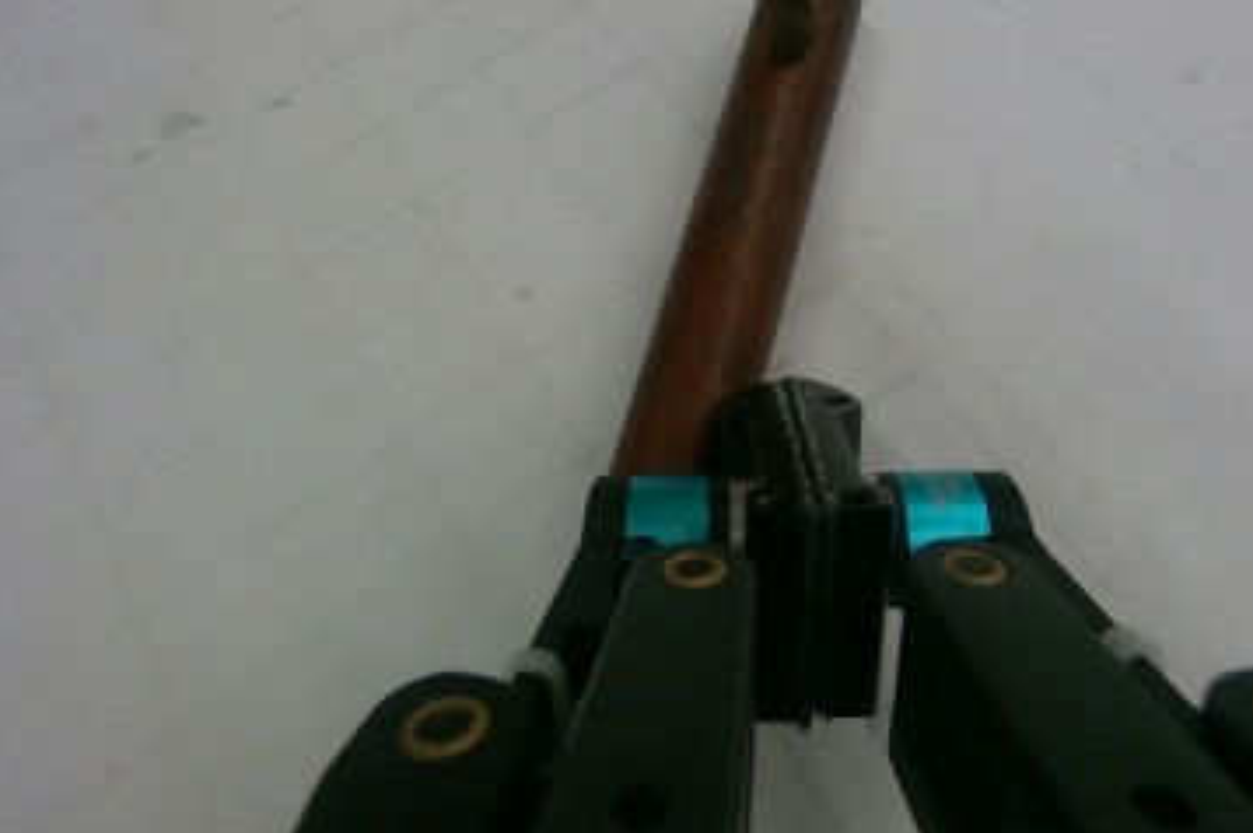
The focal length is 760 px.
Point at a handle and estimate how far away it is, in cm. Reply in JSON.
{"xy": [736, 246], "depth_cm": 9.2}
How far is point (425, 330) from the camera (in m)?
0.126
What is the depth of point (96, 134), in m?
0.147
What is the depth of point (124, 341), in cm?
13.1
